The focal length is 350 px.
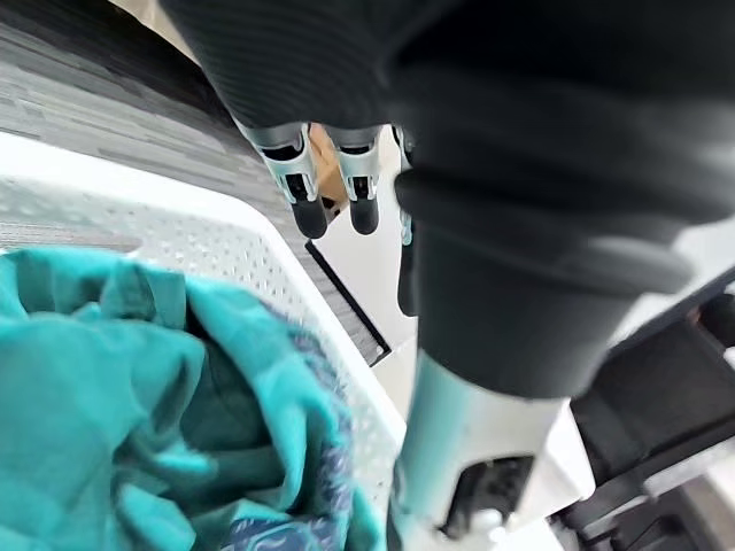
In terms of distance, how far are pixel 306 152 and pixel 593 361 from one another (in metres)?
0.120

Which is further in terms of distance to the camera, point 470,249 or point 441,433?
point 441,433

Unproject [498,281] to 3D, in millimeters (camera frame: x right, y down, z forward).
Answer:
(23, -1, 66)

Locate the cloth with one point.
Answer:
(139, 425)

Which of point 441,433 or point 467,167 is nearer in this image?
point 467,167

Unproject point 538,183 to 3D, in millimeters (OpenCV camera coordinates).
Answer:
(26, -17, 56)

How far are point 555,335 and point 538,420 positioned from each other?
0.028m

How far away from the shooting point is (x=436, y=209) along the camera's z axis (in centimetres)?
6.3

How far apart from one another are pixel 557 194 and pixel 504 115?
1.5 centimetres

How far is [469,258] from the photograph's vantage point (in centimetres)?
6.7

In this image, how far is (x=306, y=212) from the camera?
16.2cm

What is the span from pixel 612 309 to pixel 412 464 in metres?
0.075

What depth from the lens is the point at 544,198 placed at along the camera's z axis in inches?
2.26

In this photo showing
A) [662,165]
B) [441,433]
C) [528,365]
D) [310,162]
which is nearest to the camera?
[662,165]

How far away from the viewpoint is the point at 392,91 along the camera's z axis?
60 mm

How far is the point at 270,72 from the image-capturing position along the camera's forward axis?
69mm

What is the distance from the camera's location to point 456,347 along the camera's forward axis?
79 millimetres

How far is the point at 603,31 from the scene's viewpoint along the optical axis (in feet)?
0.141
